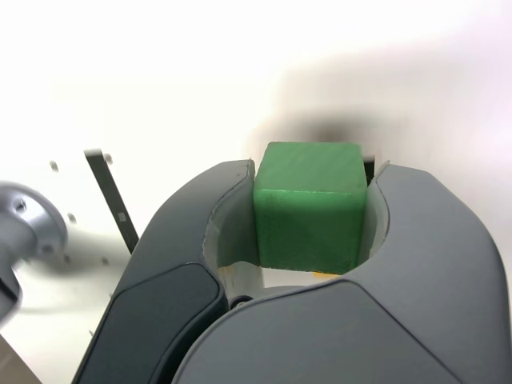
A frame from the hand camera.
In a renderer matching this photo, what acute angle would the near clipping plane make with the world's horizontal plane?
30°
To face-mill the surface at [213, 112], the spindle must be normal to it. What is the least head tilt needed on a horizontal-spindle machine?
90°
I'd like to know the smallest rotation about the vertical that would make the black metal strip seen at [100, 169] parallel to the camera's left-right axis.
81°
